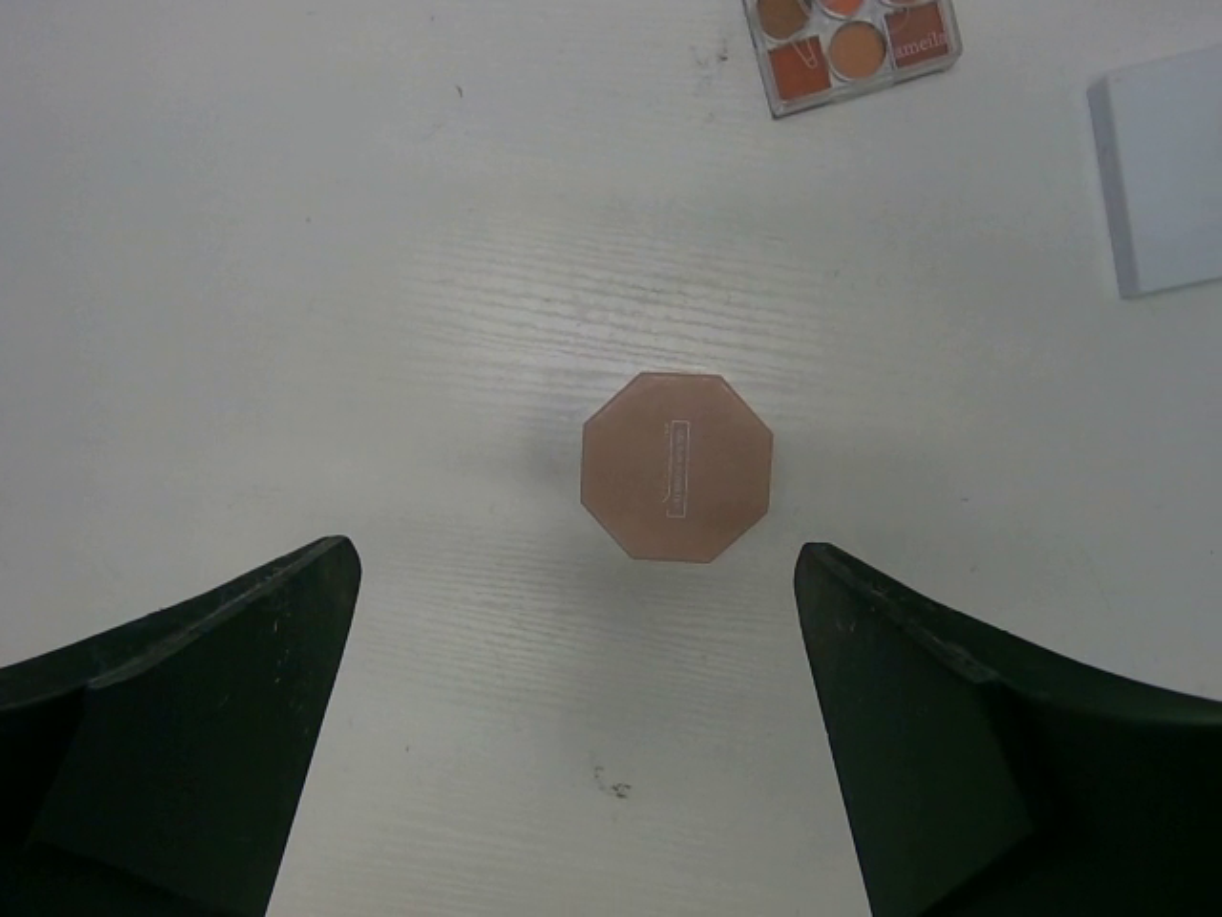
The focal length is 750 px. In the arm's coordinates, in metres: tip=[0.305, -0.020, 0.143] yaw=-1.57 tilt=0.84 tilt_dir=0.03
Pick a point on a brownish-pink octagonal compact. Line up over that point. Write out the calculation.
Brownish-pink octagonal compact: at (676, 453)
Spot straight below the gripper: (598, 510)
Gap right in the image ≈ 0.025 m
Gap up in the image ≈ 0.019 m
Image right, in the arm's axes = (cos(yaw), sin(yaw)) = (cos(-1.57), sin(-1.57)) = (0.001, -1.000)
Image up, in the arm's axes = (-sin(yaw), cos(yaw)) = (1.000, 0.001)
Move = gap right × image right + gap up × image up = 0.025 × (0.001, -1.000) + 0.019 × (1.000, 0.001) = (0.019, -0.025) m
Target = tip + move = (0.305, -0.020) + (0.019, -0.025) = (0.324, -0.045) m
Distance to move = √(0.019² + (-0.025)²) = 0.031 m
Already lined up (within 0.02 m)? 0.031 ≥ 0.02, so no
